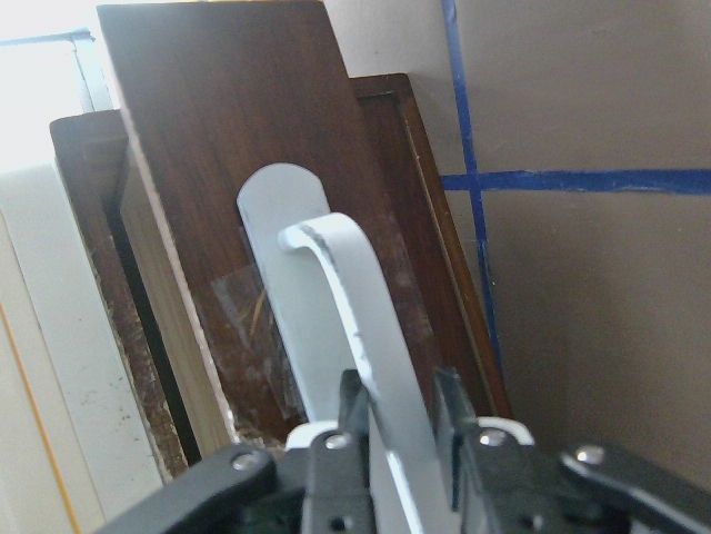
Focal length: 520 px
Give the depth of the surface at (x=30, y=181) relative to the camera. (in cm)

24.9

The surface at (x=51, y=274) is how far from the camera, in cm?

24.8

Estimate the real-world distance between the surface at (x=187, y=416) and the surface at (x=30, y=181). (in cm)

13.6

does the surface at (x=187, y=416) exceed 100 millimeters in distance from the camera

Yes

